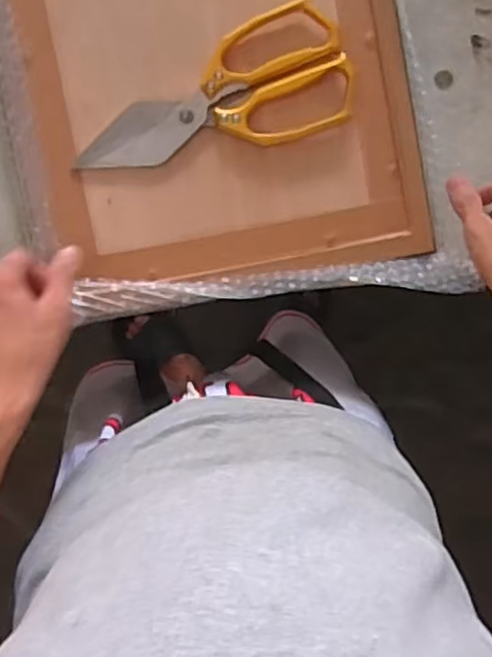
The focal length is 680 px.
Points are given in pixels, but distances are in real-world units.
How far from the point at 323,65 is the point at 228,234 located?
0.501 ft

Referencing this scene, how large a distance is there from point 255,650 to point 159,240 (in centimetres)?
37.8

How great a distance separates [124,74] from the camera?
53.8cm

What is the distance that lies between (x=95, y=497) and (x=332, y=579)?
0.202 m

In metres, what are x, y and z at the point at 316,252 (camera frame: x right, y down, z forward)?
(0.058, -0.061, 0.542)

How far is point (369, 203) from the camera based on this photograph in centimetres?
55.4

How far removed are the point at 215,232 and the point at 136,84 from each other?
0.132 metres

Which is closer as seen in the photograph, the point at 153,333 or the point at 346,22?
the point at 346,22

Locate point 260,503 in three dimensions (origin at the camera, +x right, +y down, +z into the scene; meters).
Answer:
(0.008, 0.087, 0.336)

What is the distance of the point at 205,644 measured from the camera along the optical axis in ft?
0.782

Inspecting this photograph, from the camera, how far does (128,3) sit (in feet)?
1.757

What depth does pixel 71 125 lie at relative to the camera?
53.8 cm

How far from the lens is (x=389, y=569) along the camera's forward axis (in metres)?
0.314

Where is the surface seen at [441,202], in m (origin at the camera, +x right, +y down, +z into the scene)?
(0.167, -0.108, 0.571)

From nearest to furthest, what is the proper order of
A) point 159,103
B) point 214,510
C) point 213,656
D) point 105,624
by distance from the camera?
point 213,656 → point 105,624 → point 214,510 → point 159,103

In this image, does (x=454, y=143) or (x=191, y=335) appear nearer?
(x=454, y=143)

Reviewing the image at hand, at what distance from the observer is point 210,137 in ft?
1.767

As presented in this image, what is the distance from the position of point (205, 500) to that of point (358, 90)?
360 mm

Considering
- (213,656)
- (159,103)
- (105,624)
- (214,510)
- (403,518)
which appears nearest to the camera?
(213,656)

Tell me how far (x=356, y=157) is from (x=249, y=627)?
15.76 inches

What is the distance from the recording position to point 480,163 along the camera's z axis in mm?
570

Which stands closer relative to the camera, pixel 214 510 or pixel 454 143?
pixel 214 510

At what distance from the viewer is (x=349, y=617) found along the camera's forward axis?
26.0cm
